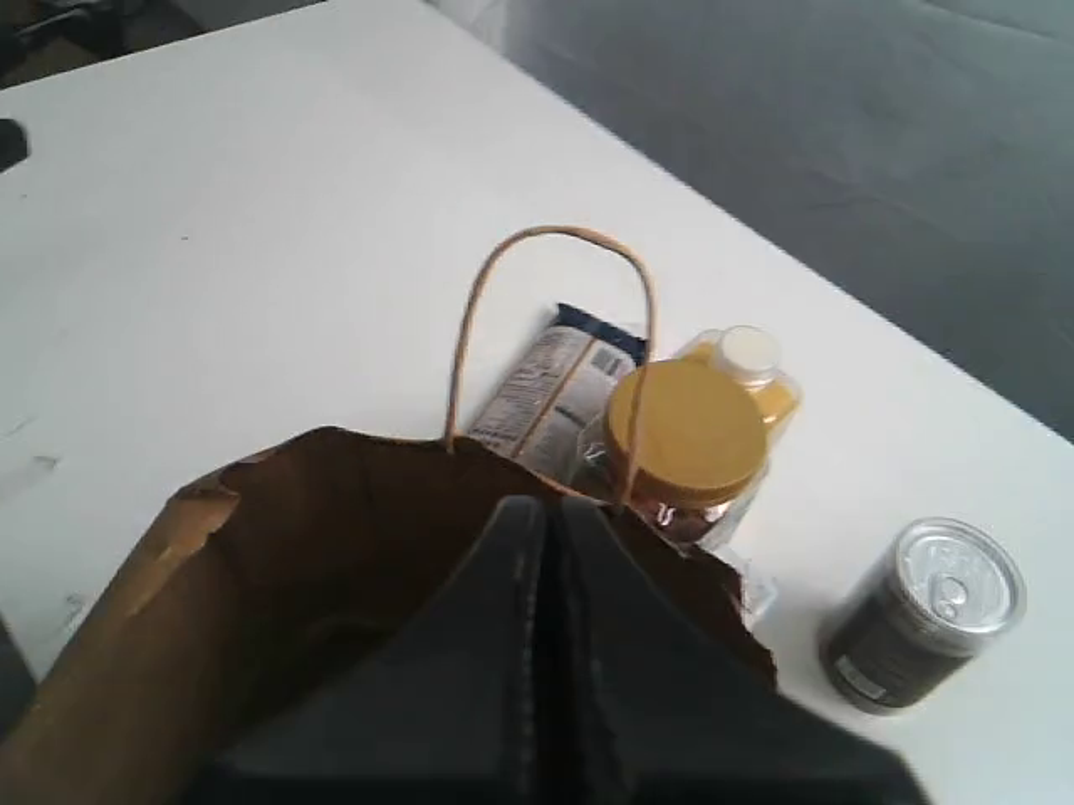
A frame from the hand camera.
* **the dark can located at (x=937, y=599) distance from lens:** 46.1 centimeters
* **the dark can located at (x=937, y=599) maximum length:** 13.6 centimeters
